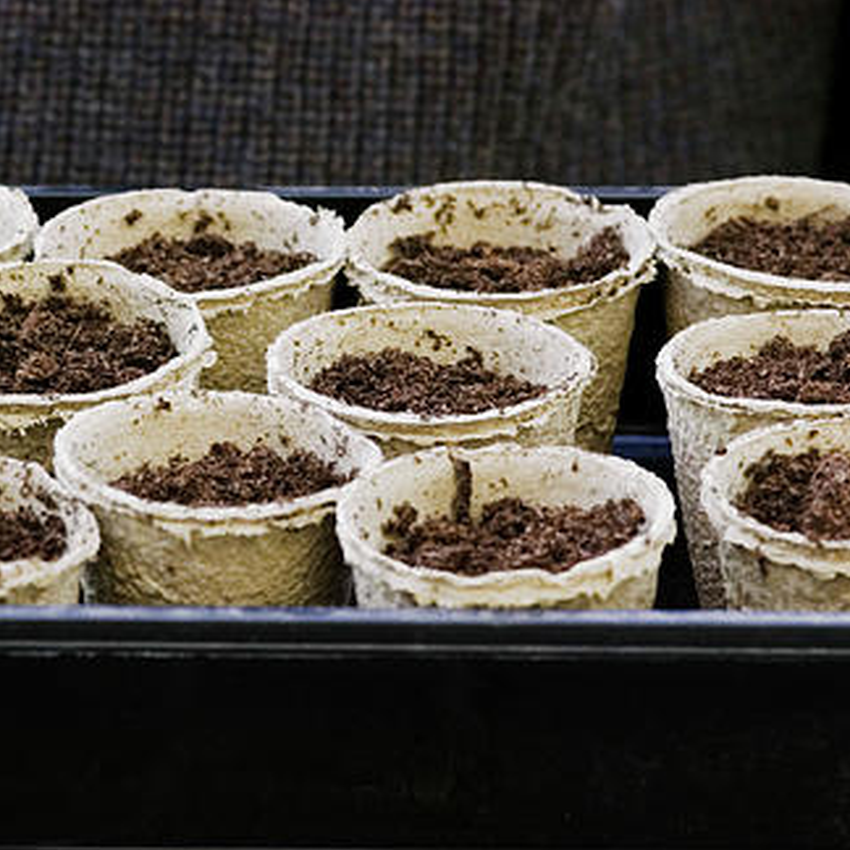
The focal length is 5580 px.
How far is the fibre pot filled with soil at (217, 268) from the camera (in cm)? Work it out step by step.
Edge pixels: (32, 251), (346, 253)
True span ~ 6.4 cm
Span in the image = sqrt((346 - 32)**2 + (253 - 251)**2) = 314 px
Distance from the camera = focal length * true span / span in the image = 5580 * 6.4 / 314 = 113.7 cm
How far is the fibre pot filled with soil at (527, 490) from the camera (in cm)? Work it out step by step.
Edge pixels: (335, 528), (677, 528)
True span ~ 6.2 cm
Span in the image = 677 - 335 = 342 px
Distance from the camera = focal length * true span / span in the image = 5580 * 6.2 / 342 = 101.2 cm
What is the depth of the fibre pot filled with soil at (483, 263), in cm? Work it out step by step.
Edge pixels: (347, 277), (656, 277)
True span ~ 6.2 cm
Span in the image = 656 - 347 = 309 px
Distance from the camera = focal length * true span / span in the image = 5580 * 6.2 / 309 = 112.0 cm
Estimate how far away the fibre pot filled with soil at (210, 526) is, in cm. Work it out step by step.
Edge pixels: (51, 457), (381, 457)
True span ~ 6.1 cm
Span in the image = 381 - 51 = 330 px
Distance from the camera = focal length * true span / span in the image = 5580 * 6.1 / 330 = 103.1 cm
